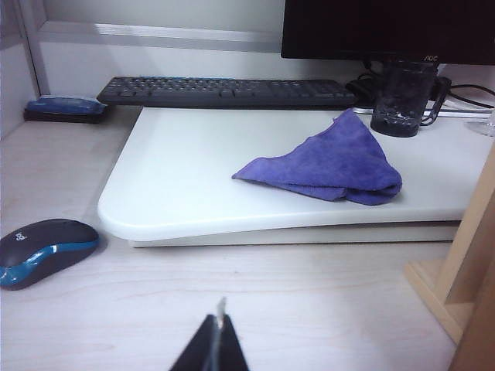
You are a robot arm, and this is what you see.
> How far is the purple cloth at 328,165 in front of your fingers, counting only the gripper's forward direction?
It's 0.270 meters.
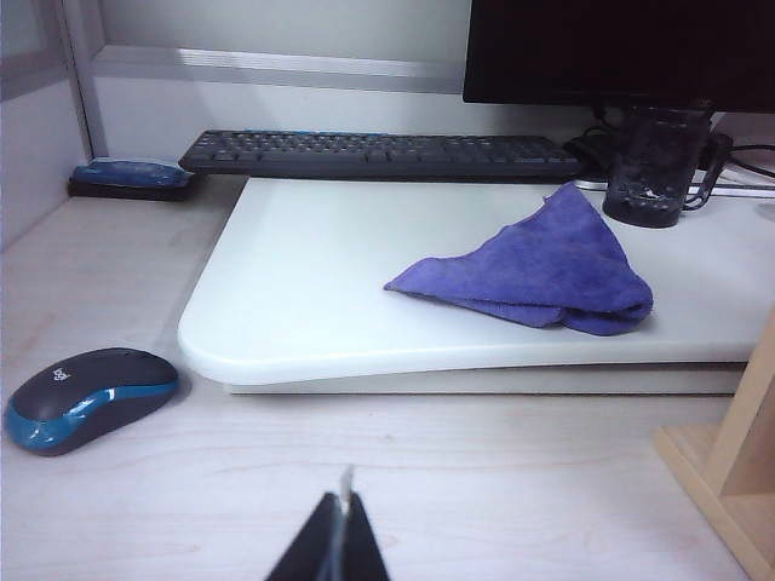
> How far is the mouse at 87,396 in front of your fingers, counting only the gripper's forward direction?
It's 0.183 meters.
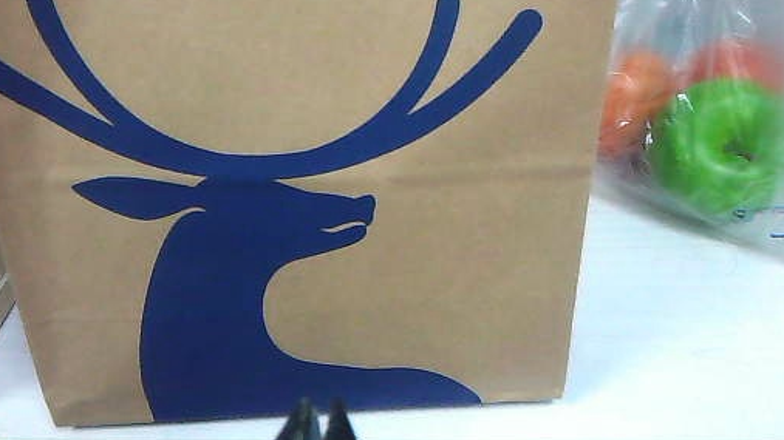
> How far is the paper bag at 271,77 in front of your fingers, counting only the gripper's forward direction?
It's 0.139 meters.
